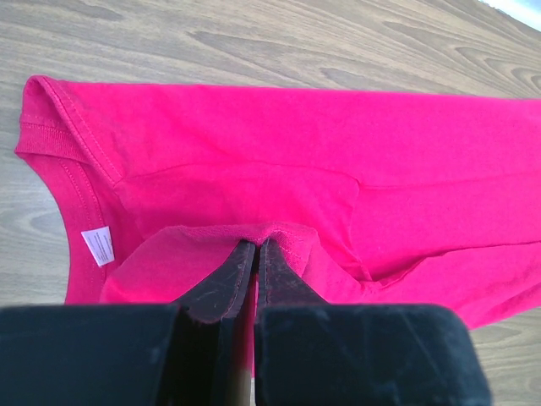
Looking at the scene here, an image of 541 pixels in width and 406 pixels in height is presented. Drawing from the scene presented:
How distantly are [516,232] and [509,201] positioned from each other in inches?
1.51

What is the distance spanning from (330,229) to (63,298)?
221mm

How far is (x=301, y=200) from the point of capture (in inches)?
11.62

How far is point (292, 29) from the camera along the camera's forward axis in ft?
0.985

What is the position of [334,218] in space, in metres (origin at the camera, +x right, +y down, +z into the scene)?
(0.057, 0.010, 0.305)

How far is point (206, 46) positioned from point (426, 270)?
0.985 ft

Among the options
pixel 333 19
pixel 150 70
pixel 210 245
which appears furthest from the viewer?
pixel 333 19

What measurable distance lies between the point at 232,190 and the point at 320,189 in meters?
0.081

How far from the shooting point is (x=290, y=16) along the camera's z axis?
29.9cm

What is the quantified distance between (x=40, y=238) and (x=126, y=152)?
0.288 ft

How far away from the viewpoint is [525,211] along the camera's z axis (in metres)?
0.400

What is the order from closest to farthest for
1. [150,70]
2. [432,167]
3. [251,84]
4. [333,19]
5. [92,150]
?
[92,150], [150,70], [251,84], [333,19], [432,167]

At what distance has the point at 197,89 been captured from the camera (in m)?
0.266

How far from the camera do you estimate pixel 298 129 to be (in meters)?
0.296

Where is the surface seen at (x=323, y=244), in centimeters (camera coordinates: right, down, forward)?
(4.6, 3.4, 30.1)

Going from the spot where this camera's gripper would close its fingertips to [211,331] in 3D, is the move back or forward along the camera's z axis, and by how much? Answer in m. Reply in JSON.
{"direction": "back", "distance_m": 0.102}

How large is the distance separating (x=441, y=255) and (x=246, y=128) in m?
0.244

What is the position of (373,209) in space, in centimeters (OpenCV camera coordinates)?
(9.9, 0.2, 32.6)

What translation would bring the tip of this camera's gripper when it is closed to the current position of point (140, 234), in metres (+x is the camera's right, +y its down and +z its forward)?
(-0.095, 0.004, 0.103)

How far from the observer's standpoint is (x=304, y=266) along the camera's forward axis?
156 millimetres

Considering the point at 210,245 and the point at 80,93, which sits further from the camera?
the point at 80,93

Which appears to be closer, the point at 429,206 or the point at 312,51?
the point at 312,51

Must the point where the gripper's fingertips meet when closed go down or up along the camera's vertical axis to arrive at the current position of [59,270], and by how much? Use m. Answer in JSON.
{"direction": "down", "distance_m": 0.030}

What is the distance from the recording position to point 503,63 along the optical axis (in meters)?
0.390

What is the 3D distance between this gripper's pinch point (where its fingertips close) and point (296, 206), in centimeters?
14.8

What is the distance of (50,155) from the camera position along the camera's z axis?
0.232m

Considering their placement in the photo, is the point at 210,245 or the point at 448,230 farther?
the point at 448,230
